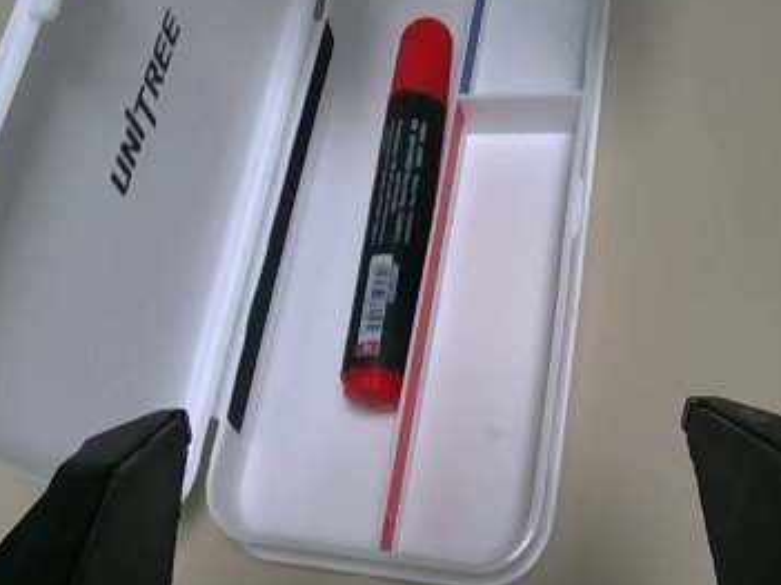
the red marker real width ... 17mm.
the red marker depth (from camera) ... 249mm.
